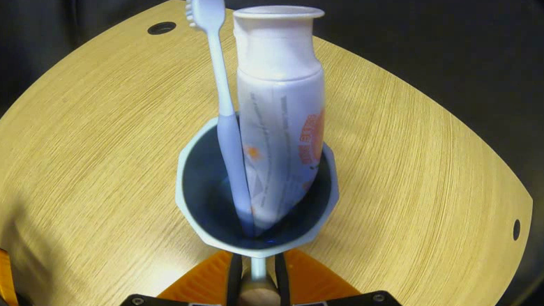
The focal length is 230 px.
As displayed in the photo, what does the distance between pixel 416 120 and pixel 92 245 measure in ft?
1.443

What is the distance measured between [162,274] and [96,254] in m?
0.074

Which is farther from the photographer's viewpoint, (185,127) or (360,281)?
(185,127)

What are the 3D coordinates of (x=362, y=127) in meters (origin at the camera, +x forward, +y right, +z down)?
(0.257, 0.112, -0.035)

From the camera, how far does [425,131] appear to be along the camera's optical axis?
10.72 inches

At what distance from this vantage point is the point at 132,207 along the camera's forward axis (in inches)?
6.97

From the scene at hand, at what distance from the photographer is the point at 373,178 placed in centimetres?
22.5

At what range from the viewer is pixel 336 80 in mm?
293

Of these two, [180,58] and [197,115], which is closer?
[197,115]

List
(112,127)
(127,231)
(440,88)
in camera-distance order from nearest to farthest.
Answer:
(127,231), (112,127), (440,88)

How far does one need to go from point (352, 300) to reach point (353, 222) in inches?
5.57

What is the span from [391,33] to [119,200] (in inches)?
16.07

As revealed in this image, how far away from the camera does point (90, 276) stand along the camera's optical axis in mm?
127

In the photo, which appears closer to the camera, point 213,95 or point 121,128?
point 121,128

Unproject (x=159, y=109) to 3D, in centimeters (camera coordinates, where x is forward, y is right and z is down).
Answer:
(23.0, -13.0, -5.8)

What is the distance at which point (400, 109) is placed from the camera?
0.283 meters

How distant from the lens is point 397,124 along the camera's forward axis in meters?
0.268

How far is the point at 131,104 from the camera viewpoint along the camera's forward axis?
0.748 feet

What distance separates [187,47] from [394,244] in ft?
1.343

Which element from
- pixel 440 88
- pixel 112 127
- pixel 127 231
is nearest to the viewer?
pixel 127 231

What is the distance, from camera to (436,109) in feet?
0.990

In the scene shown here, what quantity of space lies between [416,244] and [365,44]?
317 millimetres

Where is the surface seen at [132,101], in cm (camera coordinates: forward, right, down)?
(23.0, -17.1, -7.2)
